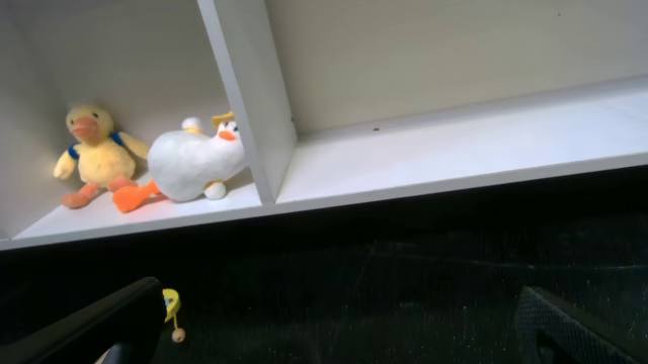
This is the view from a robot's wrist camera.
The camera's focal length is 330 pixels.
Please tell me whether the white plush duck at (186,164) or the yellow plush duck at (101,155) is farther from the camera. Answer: the yellow plush duck
